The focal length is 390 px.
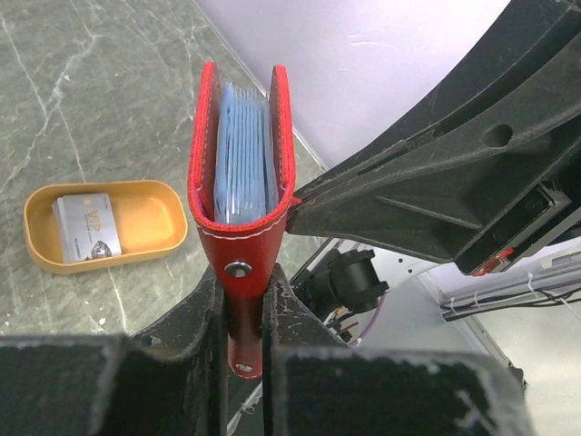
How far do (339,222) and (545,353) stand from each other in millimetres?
1117

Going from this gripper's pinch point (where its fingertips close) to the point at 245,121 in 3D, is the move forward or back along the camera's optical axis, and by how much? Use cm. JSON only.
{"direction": "back", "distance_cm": 3.1}

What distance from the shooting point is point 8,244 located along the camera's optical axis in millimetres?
429

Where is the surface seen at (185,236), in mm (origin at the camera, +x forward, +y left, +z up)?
(522, 142, -25)

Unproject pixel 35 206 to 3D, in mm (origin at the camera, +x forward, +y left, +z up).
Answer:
(440, 298, 13)

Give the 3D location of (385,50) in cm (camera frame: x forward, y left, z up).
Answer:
(70.0, -16.6, 29.5)

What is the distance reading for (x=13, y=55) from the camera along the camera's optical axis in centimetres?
52.2

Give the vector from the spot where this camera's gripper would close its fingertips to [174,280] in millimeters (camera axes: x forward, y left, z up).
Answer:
(383, 146, -67)

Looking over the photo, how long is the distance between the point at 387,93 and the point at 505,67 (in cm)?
62.9

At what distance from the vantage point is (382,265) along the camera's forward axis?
0.551 m

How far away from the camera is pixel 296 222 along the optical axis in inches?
6.09

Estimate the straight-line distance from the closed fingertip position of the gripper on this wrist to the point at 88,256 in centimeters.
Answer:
37.7

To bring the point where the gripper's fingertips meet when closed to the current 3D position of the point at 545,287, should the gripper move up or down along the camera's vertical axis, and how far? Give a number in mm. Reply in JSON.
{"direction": "down", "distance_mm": 107}

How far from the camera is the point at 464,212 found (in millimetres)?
166

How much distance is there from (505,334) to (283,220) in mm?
1119

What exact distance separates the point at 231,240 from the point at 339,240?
0.662 metres

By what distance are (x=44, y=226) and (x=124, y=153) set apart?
0.532 ft

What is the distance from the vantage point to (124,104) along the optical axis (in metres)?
0.598

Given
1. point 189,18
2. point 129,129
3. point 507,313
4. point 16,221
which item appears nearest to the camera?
point 16,221

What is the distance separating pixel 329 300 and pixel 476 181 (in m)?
0.473

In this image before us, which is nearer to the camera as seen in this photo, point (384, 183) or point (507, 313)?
point (384, 183)

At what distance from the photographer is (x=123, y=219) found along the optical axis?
516mm

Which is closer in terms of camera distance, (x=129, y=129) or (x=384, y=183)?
(x=384, y=183)

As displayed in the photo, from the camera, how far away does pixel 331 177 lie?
0.154m

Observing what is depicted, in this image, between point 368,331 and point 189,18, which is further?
point 189,18

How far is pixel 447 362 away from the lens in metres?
0.034

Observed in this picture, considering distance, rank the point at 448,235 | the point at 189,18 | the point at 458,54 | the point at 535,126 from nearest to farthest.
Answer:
the point at 535,126 < the point at 448,235 < the point at 458,54 < the point at 189,18
